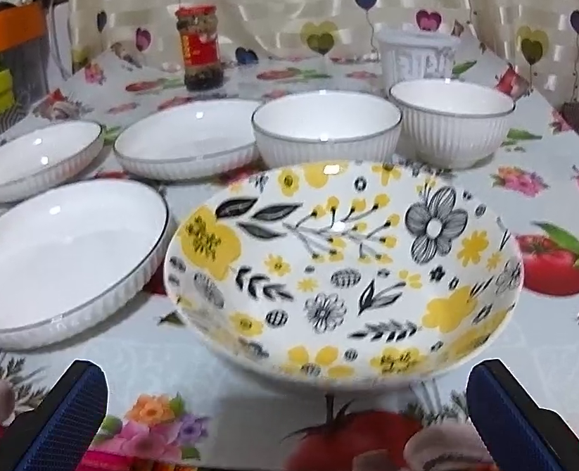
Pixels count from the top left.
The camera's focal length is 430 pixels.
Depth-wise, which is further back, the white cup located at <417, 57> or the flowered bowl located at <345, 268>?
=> the white cup
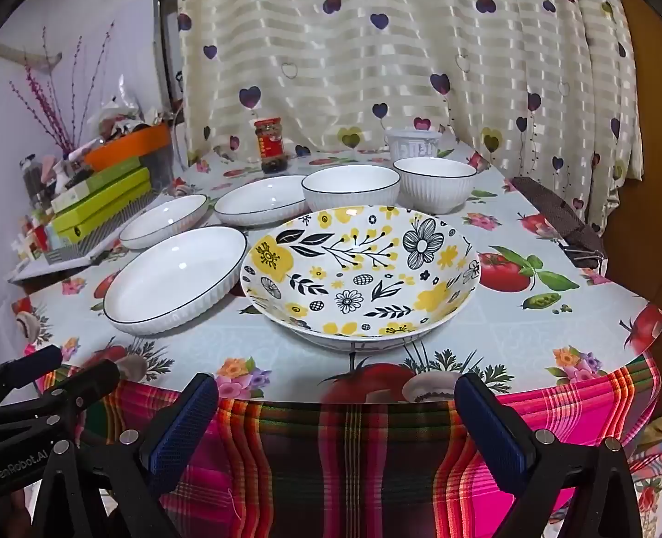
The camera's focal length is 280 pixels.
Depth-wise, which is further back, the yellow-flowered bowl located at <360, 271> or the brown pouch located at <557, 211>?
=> the brown pouch
